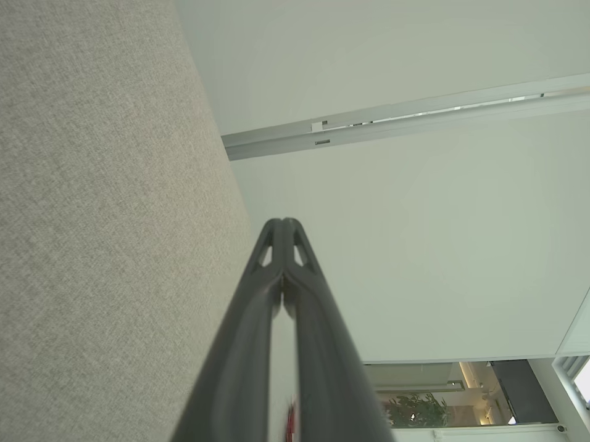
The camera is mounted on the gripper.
**I'm trying to figure out if the spot at pixel x=587, y=349 or the spot at pixel x=477, y=213 is closer to the camera. Which?**
the spot at pixel x=477, y=213

**Where along the depth axis is the spot at pixel x=168, y=334, counting from the camera?**
0.227 metres

**Which of these is closer to the viewer: the spot at pixel x=29, y=329 or the spot at pixel x=65, y=61?**
the spot at pixel x=29, y=329

**In this picture, how far from the camera is the spot at pixel x=48, y=85?**
0.144 metres

**How far from the camera would you say the spot at pixel x=37, y=428 is?**
0.128 metres

**How much distance lies between the spot at pixel x=48, y=85 and the spot at pixel x=587, y=349, point to point?**
1.622 metres

**Estimate how far the spot at pixel x=29, y=329 lies from the spot at pixel x=65, y=61 in the physical scene.**
0.144 metres

